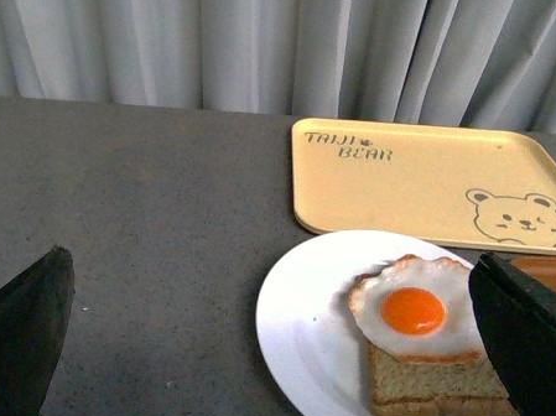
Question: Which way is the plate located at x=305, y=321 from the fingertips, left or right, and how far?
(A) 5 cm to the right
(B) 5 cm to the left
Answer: (A) 5 cm to the right

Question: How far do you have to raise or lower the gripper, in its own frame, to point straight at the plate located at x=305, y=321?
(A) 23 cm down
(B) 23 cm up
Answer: (A) 23 cm down

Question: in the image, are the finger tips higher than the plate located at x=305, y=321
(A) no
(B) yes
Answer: (B) yes

